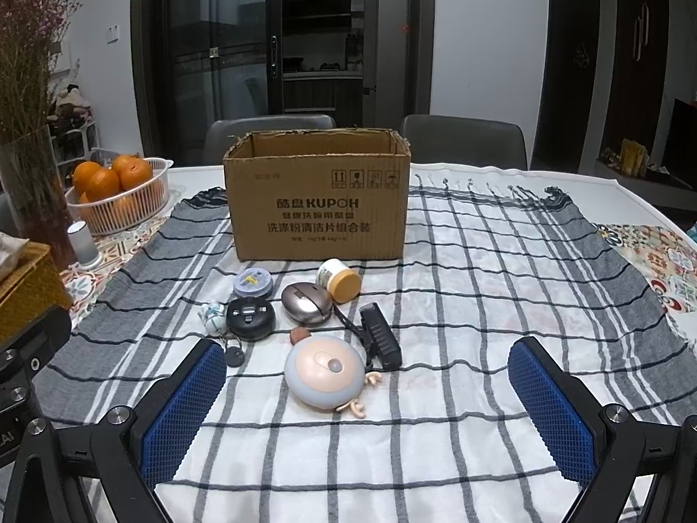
[request] Of the black round gadget at (250, 317) and the brown cardboard box at (306, 194), which one is farther from the camera?
[reply] The brown cardboard box.
[request] Tell me the distance between the brown cardboard box at (306, 194) and the black round gadget at (250, 317). Roughly is fine.
[reply] 163 mm.
[request] the brown cardboard box at (306, 194) how wide
Roughly is fine.
[reply] 227 mm.
